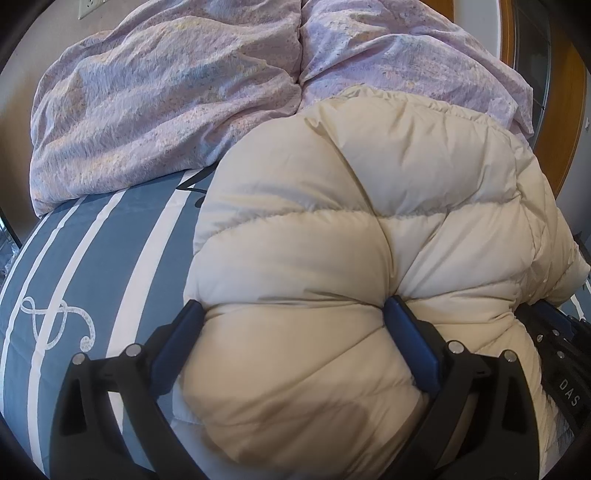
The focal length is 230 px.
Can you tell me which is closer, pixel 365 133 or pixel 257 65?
pixel 365 133

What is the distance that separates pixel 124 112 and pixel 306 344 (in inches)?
14.98

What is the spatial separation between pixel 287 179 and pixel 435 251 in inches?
2.97

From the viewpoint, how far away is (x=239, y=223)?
0.097m

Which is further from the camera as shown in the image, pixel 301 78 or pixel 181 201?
pixel 301 78

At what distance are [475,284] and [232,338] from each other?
113 mm

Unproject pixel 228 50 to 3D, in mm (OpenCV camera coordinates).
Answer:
(-87, -251, 212)

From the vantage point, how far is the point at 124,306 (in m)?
0.147

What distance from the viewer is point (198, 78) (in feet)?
0.751

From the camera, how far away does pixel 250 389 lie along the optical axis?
0.210ft

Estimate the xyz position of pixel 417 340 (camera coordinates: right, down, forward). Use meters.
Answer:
(0.048, 0.039, 0.073)

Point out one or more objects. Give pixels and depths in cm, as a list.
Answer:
- duvet [184, 96]: 24.5 cm

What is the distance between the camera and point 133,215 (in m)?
0.235

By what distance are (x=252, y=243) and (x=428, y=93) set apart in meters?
0.323

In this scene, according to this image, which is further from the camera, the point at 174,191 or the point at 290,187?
the point at 174,191

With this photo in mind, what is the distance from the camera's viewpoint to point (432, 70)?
20.8cm

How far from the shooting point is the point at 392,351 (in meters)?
0.082

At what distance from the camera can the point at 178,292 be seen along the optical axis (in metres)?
0.161
